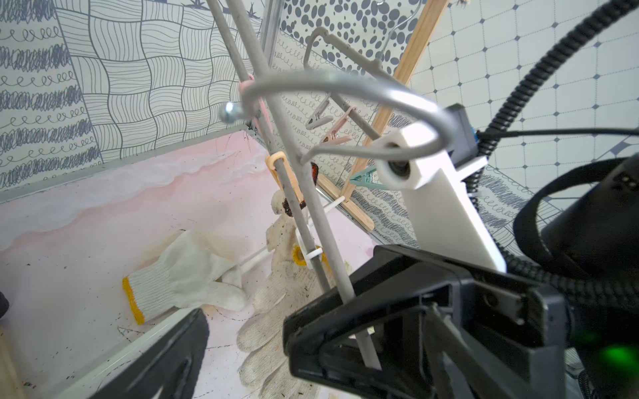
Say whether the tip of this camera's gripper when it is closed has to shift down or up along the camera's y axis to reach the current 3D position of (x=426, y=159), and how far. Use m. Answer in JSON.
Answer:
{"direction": "up", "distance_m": 0.067}

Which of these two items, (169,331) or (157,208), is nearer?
(169,331)

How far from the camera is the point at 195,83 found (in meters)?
0.514

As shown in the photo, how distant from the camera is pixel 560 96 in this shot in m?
0.351

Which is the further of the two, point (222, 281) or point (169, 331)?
point (222, 281)

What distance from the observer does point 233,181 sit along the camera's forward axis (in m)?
0.527

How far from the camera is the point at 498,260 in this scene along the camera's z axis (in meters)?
0.112

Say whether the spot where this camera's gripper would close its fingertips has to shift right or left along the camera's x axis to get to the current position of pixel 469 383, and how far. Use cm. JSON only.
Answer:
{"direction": "right", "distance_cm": 5.0}

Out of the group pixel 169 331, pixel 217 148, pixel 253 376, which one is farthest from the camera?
pixel 217 148

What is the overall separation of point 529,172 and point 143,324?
2.176 ft

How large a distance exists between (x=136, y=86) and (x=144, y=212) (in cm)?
22.5

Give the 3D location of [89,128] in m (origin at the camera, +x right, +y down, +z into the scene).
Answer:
(-0.404, -0.109, 0.401)

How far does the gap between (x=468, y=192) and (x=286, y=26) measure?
0.605 metres

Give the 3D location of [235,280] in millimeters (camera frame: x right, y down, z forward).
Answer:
(-126, 129, 357)

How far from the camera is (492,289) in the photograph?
0.331 feet

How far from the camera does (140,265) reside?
34.4 cm

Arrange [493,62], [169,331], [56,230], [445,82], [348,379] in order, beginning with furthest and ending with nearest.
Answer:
1. [445,82]
2. [493,62]
3. [56,230]
4. [348,379]
5. [169,331]

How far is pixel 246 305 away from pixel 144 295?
0.452ft

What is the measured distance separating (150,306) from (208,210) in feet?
0.618

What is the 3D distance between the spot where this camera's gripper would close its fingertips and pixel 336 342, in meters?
0.015

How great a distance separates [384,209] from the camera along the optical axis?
2.025ft

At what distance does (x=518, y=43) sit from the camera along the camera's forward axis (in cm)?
35.3

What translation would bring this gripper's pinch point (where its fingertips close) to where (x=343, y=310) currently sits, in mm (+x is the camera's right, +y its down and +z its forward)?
(13, 0, 9)

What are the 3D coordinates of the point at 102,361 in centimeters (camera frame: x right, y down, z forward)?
(-25.3, 18.7, 26.6)

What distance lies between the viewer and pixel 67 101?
0.356m

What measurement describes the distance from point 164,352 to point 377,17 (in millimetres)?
558

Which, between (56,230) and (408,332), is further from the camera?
(56,230)
